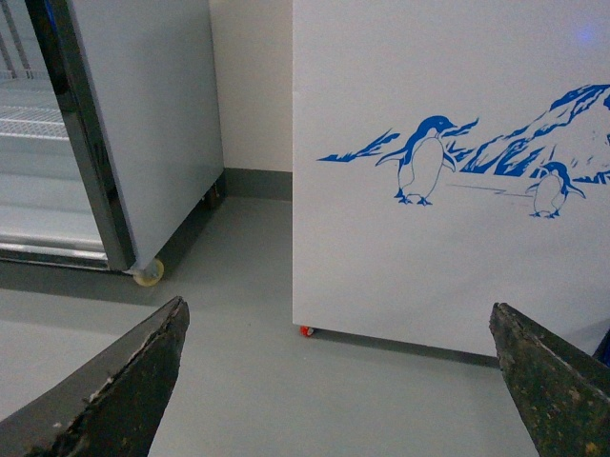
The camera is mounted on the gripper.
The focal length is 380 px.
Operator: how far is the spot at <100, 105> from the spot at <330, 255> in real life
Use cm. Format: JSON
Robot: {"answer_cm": 41.8}
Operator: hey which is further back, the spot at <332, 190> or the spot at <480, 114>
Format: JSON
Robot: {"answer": "spot at <332, 190>"}
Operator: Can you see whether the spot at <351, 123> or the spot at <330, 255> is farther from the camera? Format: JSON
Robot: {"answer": "spot at <330, 255>"}
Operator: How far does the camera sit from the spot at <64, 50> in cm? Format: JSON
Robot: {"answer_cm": 49.6}
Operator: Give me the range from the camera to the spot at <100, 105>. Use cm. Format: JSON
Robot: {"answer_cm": 57.6}
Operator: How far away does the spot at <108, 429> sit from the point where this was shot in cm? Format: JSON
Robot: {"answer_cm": 6.7}
